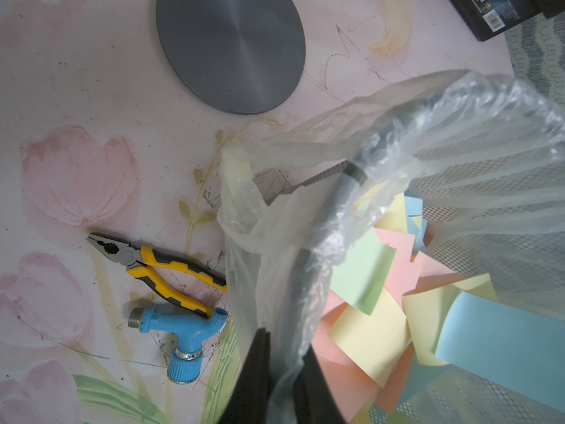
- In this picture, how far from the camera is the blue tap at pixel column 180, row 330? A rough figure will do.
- Approx. 11 inches.
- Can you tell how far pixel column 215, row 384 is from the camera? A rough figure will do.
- Approx. 13 inches.
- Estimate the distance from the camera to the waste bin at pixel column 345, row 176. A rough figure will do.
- Approx. 3 inches.
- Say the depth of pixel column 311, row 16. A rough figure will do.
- Approx. 14 inches.
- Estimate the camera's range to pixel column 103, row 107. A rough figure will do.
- Approx. 11 inches.
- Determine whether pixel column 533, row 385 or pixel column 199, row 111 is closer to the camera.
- Pixel column 533, row 385.
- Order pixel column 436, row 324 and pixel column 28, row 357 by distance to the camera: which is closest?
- Pixel column 436, row 324.
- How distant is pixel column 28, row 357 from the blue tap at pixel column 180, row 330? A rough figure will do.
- Approx. 6 inches.
